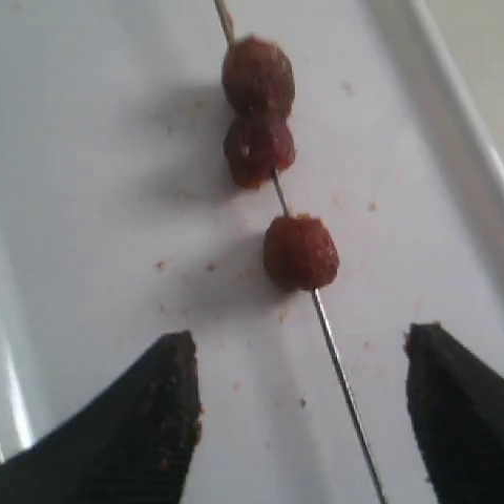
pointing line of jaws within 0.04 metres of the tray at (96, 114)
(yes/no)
No.
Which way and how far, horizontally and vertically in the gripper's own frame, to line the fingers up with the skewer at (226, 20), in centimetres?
Left by 2.8 centimetres, then up by 7.7 centimetres.
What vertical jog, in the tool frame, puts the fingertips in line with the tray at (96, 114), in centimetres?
Up by 4.5 centimetres.
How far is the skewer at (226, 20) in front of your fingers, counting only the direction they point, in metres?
0.121 metres.
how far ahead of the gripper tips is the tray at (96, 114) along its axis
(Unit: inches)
3.4 inches.
